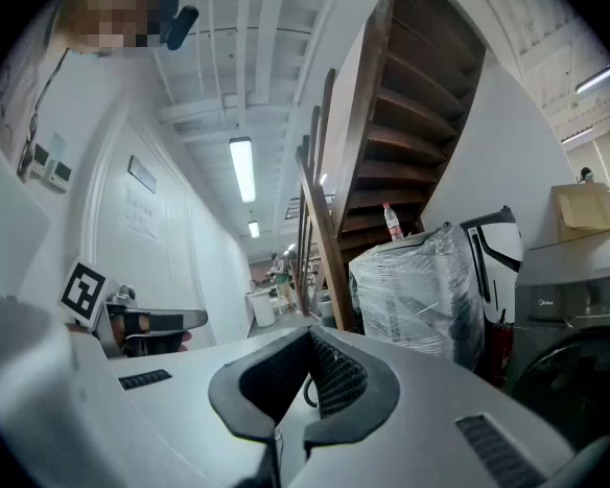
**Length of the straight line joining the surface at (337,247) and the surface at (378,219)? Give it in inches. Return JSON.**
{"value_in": 22.4}

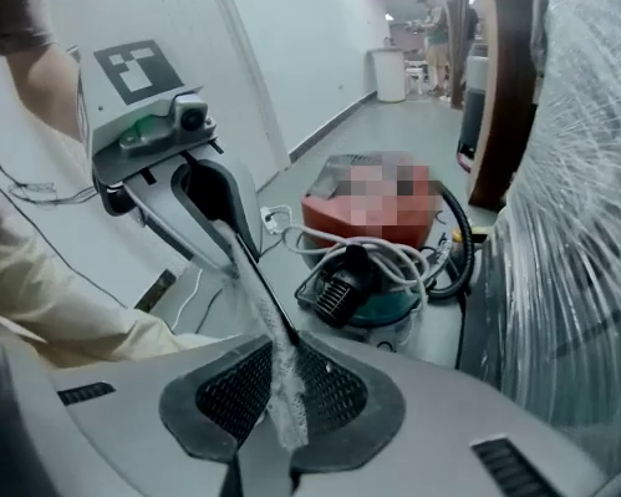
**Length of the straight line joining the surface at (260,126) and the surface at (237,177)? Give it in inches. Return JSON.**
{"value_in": 46.9}

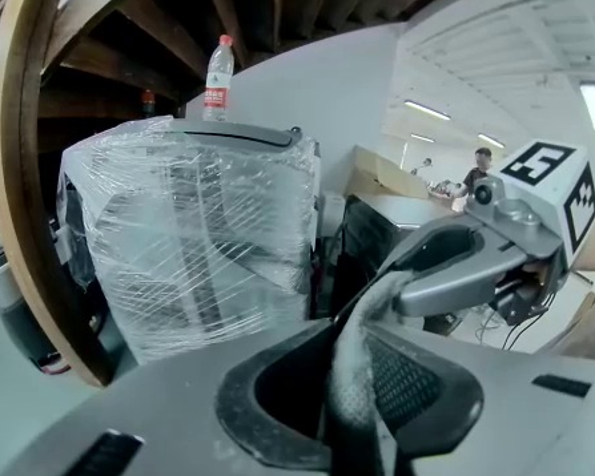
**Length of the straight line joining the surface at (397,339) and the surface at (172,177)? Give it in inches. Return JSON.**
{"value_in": 18.1}

